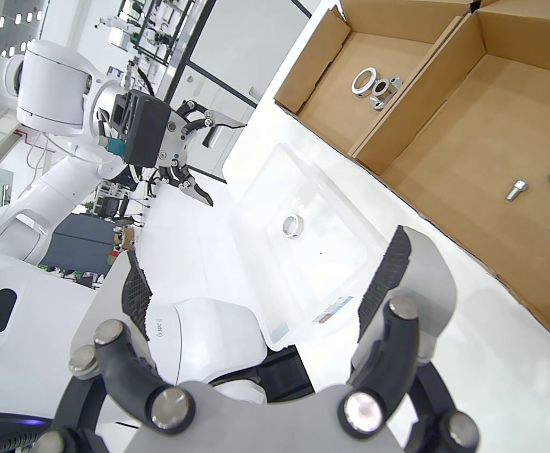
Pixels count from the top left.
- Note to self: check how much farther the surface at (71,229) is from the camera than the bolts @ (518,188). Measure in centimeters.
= 396.7
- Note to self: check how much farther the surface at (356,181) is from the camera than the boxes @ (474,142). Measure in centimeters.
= 12.7
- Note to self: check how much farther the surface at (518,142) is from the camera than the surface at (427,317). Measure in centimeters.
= 18.9
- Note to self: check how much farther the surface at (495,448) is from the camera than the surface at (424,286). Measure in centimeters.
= 13.2
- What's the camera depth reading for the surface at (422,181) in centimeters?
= 34.0
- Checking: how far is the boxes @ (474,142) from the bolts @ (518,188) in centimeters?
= 8.3
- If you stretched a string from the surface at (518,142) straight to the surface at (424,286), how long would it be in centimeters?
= 30.9
